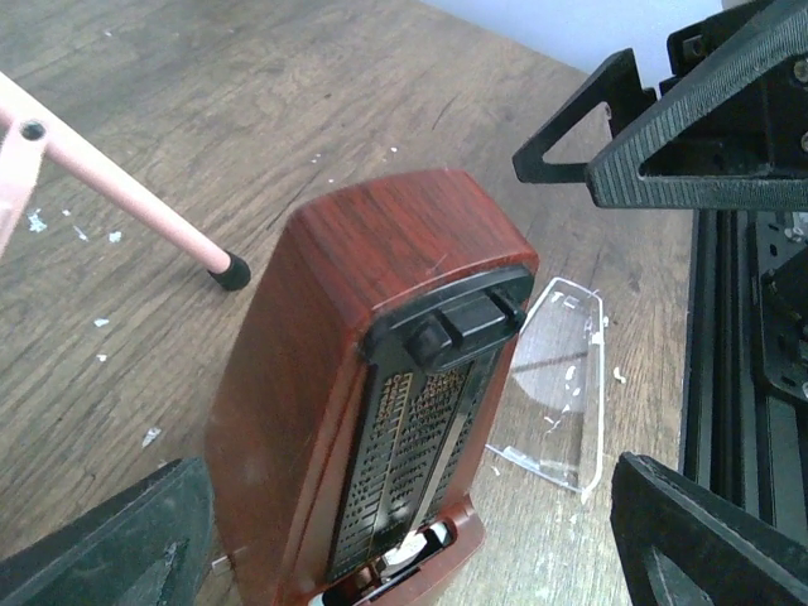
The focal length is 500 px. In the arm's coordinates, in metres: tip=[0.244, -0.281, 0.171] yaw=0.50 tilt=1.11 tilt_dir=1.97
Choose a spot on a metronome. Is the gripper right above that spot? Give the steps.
Metronome: pixel (351, 415)
Going straight down, the gripper lands at: (368, 558)
Offset right in the image ≈ -0.014 m
Offset up in the image ≈ 0.006 m
Image right, in the arm's axes = (cos(yaw), sin(yaw)) = (cos(0.50), sin(0.50)) = (0.878, 0.479)
Image up, in the arm's axes = (-sin(yaw), cos(yaw)) = (-0.479, 0.878)
Move = offset right · image right + offset up · image up = -0.014 · (0.878, 0.479) + 0.006 · (-0.479, 0.878) = (-0.015, -0.001) m
Target = tip + move = (0.244, -0.281) + (-0.015, -0.001) = (0.229, -0.282) m
Length of the move = √((-0.015)² + (-0.001)²) = 0.015 m
Lined up (within 0.02 m)? 0.015 < 0.02, so yes
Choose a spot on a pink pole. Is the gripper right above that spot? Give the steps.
Pink pole: pixel (68, 150)
Going straight down, the gripper lands at: (368, 558)
Offset right in the image ≈ -0.113 m
Offset up in the image ≈ 0.112 m
Image right, in the arm's axes = (cos(yaw), sin(yaw)) = (cos(0.50), sin(0.50)) = (0.878, 0.479)
Image up, in the arm's axes = (-sin(yaw), cos(yaw)) = (-0.479, 0.878)
Move = offset right · image right + offset up · image up = -0.113 · (0.878, 0.479) + 0.112 · (-0.479, 0.878) = (-0.153, 0.044) m
Target = tip + move = (0.244, -0.281) + (-0.153, 0.044) = (0.091, -0.237) m
Length of the move = √((-0.153)² + 0.044²) = 0.159 m
Lined up (within 0.02 m)? 0.159 ≥ 0.02, so no
